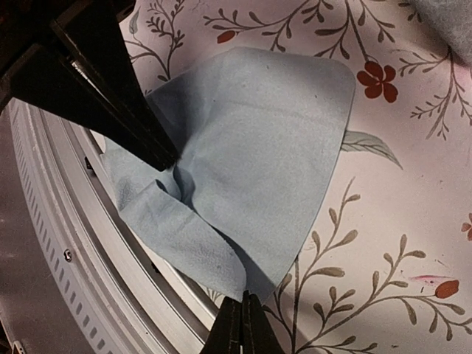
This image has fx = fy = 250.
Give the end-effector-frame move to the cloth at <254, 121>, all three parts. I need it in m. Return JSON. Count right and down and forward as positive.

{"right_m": 0.006, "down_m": -0.063, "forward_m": 0.041}

